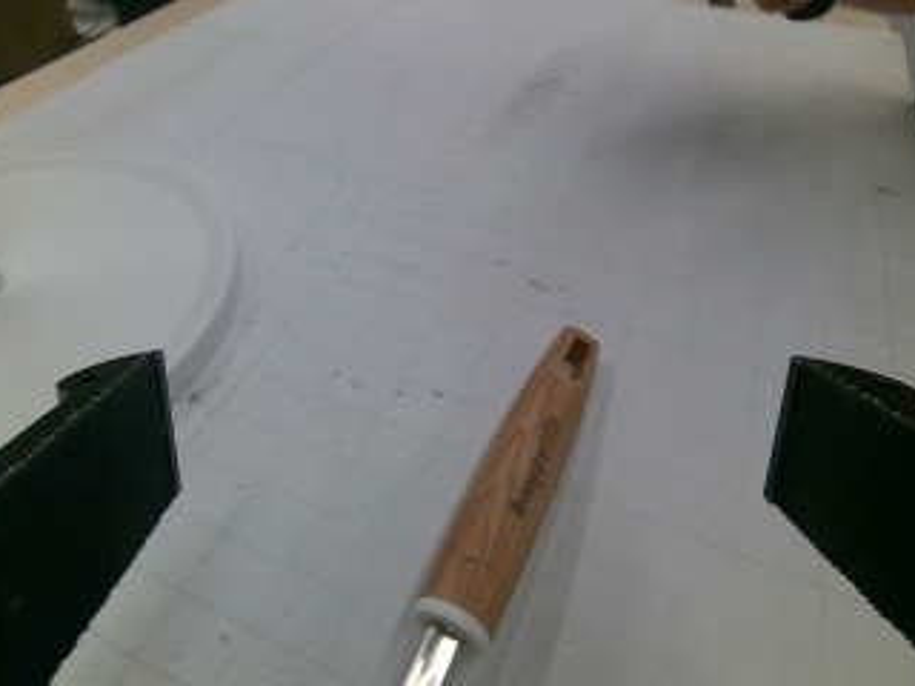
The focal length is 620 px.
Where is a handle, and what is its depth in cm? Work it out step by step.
Pixel: (518, 478)
Opposite edges: (466, 496), (542, 529)
Size in pixels = sqrt((542 - 466)**2 + (529 - 496)**2) = 83 px
Actual size ~ 2.4 cm
Distance from the camera = focal length * actual size / size in pixels = 620 * 2.4 / 83 = 17.9 cm
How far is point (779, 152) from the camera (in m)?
0.347
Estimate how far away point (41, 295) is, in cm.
25.1
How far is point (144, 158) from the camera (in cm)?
34.9
